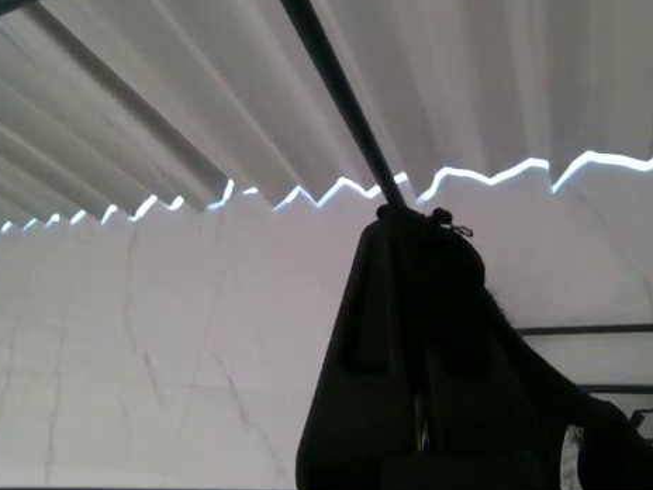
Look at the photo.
Could you estimate how far the spot at column 287, row 269 is from the camera?
5.1 feet
What's the range from the camera to the spot at column 414, row 16?
3.2 feet
Is the spot at column 79, row 68 less than 8 feet away from where the picture was taken? (Y/N)
Y
